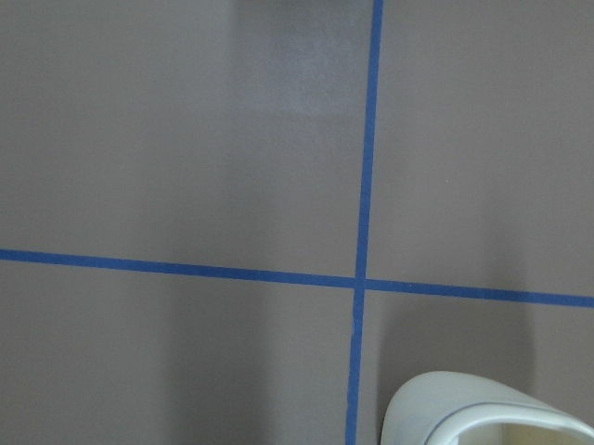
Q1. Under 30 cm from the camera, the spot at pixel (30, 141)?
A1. no

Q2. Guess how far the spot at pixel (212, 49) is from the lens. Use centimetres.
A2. The spot at pixel (212, 49) sits about 42.8 cm away.

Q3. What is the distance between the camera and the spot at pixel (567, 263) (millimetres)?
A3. The spot at pixel (567, 263) sits about 407 mm away.

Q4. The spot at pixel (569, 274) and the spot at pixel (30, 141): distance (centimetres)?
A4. It comes to 53.4 cm.

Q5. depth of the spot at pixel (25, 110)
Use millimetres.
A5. Its depth is about 421 mm.

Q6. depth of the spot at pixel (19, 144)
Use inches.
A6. Depth: 16.4 in.

